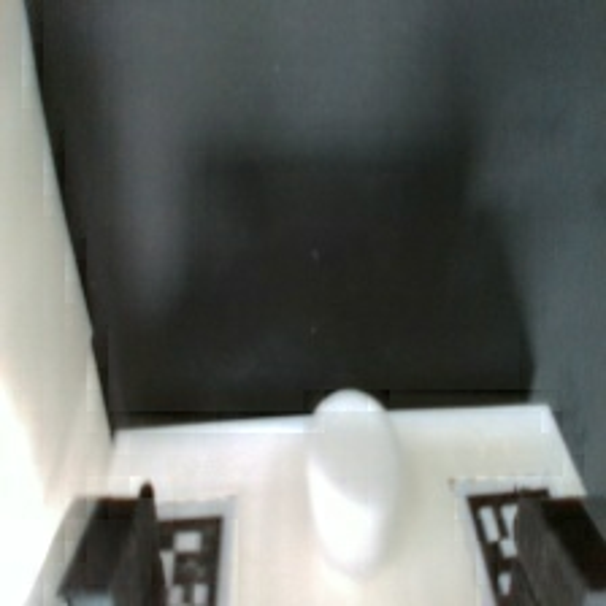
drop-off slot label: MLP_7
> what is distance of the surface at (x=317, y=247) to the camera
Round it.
0.10m
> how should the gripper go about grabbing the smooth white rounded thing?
close gently on both sides
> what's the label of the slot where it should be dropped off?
MLP_7
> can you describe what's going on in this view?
it's a blurry close-up of a big dark panel or recess with a pale wall on the left and a white surface along the bottom. a smooth white rounded object sits in the middle of the white surface, with a black and white tag on either side. dark gripper fingers poke in at the two bottom corners.
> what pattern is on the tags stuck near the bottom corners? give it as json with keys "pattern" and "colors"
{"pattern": "blocky squares, like a fiducial marker", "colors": ["black", "white"]}
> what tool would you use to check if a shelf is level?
a spirit level
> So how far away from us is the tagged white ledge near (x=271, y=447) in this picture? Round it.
0.10m
